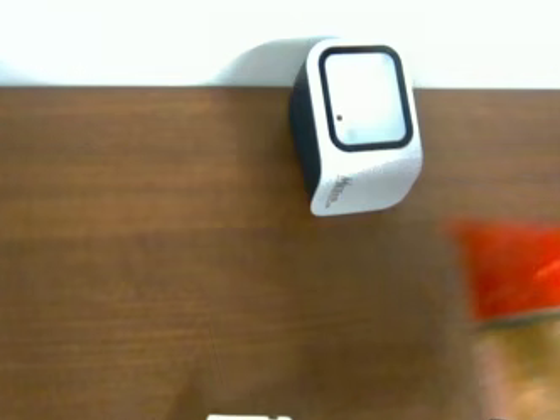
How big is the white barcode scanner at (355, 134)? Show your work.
Real size ≈ 14.6 cm
Edges: (338, 39), (370, 210)
Size in pixels = sqrt((370 - 338)^2 + (210 - 39)^2) = 174 px
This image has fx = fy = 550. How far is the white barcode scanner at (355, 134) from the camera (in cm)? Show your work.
Depth = focal length * real size / size in pixels = 550 * 14.6 / 174 = 46.1 cm
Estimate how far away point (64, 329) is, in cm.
40.7
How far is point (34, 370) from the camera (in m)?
0.391
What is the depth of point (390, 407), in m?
0.423
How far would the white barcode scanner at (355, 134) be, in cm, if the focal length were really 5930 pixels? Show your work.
Depth = focal length * real size / size in pixels = 5930 * 14.6 / 174 = 497.6 cm
